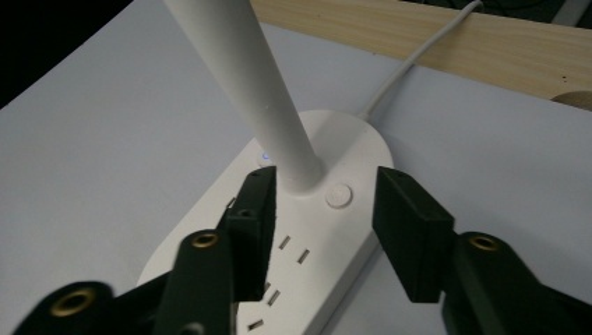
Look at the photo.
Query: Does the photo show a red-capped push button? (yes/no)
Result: no
Query: Locate a round button and estimate the distance from the camera (m).
Result: (338, 194), 0.160 m
